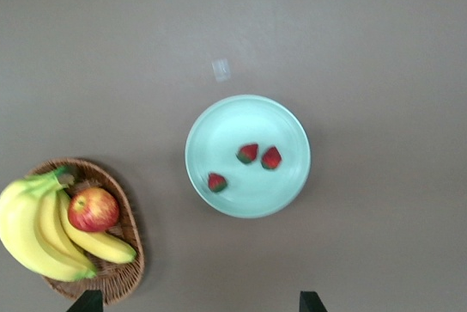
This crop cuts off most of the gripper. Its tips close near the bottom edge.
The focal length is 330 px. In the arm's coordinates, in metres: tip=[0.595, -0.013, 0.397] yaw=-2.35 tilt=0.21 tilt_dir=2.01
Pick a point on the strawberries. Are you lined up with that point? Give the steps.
Strawberries: at (247, 153)
Spot straight below the gripper: (234, 142)
Gap right in the picture ~ 0.023 m
Gap up in the picture ~ -0.014 m
Picture right, in the arm's axes = (cos(yaw), sin(yaw)) = (cos(-2.35), sin(-2.35)) = (-0.703, -0.711)
Picture up, in the arm's axes = (-sin(yaw), cos(yaw)) = (0.711, -0.703)
Move = gap right * picture right + gap up * picture up = 0.023 * (-0.703, -0.711) + (-0.014) * (0.711, -0.703) = (-0.026, -0.007) m
Target = tip + move = (0.595, -0.013) + (-0.026, -0.007) = (0.569, -0.020) m
Distance to move = sqrt((-0.026)**2 + (-0.007)**2) = 0.027 m
Lined up (within 0.02 m)? 0.027 >= 0.02, so no
